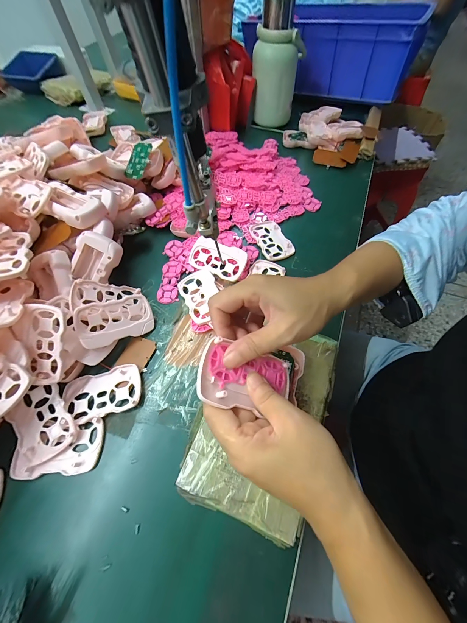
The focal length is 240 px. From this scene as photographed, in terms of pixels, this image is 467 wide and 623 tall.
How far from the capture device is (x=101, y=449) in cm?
27.8

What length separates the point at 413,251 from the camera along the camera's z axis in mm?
237

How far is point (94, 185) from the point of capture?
40.4 cm

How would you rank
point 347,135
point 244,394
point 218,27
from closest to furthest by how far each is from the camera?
point 244,394 → point 218,27 → point 347,135

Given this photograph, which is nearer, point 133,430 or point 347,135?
point 133,430

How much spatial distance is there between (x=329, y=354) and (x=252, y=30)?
82.8cm

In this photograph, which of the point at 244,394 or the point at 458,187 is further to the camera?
the point at 458,187

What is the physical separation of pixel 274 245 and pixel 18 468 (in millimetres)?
430

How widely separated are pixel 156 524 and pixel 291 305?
24.7 cm

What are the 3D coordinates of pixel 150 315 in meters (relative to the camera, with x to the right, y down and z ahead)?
(-0.113, 0.004, 0.347)

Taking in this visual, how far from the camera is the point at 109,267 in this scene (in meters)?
0.344

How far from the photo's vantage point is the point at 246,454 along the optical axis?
0.530 feet

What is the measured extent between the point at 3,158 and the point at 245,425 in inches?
19.07

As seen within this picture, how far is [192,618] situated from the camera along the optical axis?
0.214 m

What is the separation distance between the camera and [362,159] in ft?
1.751

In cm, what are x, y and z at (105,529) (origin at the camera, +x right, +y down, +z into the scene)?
(-12.0, 20.8, 24.4)

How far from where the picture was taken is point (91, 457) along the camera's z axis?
275 mm

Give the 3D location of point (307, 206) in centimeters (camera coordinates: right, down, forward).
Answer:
(15.0, -20.9, 46.4)

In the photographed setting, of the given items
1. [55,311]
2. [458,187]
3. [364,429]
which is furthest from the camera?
[458,187]

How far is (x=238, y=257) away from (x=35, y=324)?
0.870ft

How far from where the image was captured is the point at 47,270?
335 millimetres

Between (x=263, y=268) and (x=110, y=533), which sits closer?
(x=110, y=533)

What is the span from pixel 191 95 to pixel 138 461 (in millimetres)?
325
